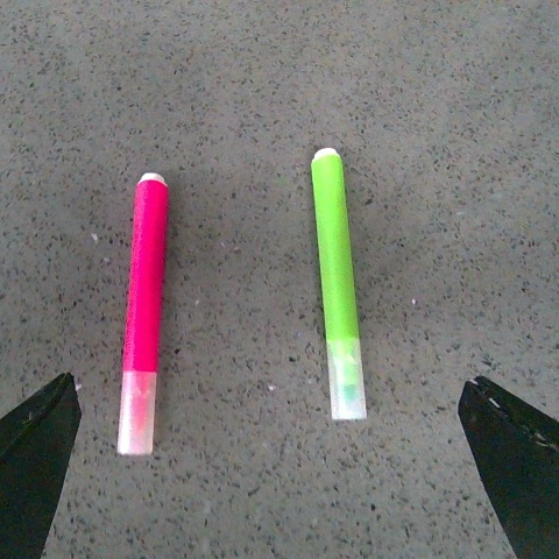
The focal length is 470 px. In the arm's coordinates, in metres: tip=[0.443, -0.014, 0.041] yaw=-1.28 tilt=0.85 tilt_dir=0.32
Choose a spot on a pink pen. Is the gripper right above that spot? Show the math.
Pink pen: at (151, 195)
Where the gripper would land: (247, 415)
Offset right in the picture ~ -0.046 m
Offset up in the picture ~ 0.099 m
Picture right, in the arm's axes = (cos(yaw), sin(yaw)) = (cos(-1.28), sin(-1.28)) = (0.287, -0.958)
Picture up, in the arm's axes = (-sin(yaw), cos(yaw)) = (0.958, 0.287)
Move = offset right * picture right + offset up * picture up = -0.046 * (0.287, -0.958) + 0.099 * (0.958, 0.287) = (0.082, 0.072) m
New position = tip + move = (0.443, -0.014) + (0.082, 0.072) = (0.525, 0.058) m
Length of the move = sqrt(0.082**2 + 0.072**2) = 0.109 m
Lined up (within 0.02 m)? 0.109 >= 0.02, so no
